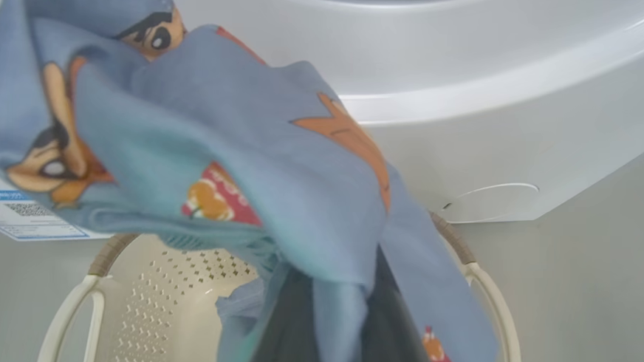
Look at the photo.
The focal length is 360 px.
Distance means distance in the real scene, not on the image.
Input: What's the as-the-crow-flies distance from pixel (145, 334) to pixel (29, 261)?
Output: about 16.7cm
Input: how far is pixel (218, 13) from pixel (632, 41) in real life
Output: about 23.8cm
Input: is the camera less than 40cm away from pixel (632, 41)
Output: yes
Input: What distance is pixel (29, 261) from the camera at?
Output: about 39.4cm
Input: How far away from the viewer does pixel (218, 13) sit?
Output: about 17.9cm
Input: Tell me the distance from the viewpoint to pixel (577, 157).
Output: about 31.4cm
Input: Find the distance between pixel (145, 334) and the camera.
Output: about 33.7cm
